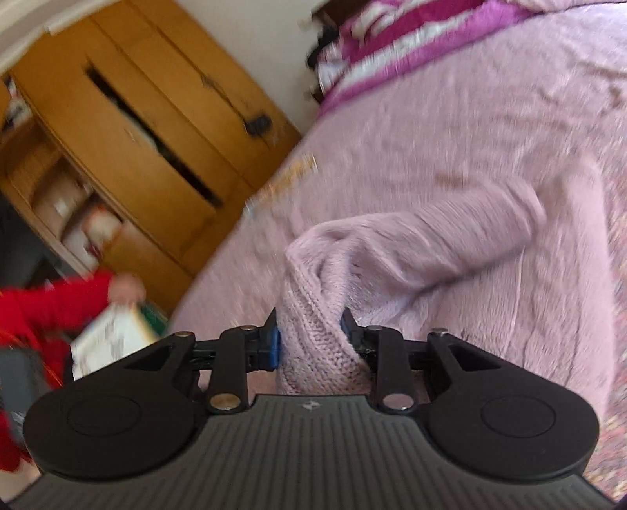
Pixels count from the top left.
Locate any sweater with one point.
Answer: (317, 345)
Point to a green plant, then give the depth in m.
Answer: I don't see any green plant in this image.
